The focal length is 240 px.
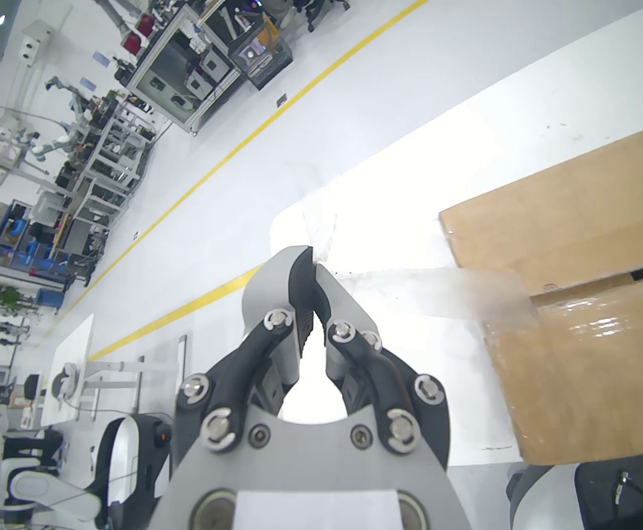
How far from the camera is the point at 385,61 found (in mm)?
1515

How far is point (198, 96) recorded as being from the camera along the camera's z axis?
2731 millimetres

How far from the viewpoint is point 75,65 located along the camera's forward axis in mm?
3466

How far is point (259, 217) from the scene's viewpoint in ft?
5.756

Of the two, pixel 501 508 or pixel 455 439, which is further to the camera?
pixel 501 508

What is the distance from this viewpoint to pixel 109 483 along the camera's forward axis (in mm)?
1249

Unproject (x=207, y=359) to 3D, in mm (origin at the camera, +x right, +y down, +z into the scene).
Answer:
(-726, 630, 1620)

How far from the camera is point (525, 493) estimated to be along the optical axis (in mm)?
473

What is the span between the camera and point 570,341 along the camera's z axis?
0.566 feet

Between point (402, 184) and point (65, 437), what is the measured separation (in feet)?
15.644

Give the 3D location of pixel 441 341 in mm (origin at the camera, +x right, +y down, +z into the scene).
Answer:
(200, 116, 370)

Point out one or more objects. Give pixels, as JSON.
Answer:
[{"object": "clear tape strip", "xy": [442, 296]}]

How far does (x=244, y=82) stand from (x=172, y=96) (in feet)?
2.986

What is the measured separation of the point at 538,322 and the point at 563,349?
0.025m

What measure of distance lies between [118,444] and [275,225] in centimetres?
174.8

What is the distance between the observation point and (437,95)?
121.4 cm

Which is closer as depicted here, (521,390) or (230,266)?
(521,390)

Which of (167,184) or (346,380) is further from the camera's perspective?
(167,184)
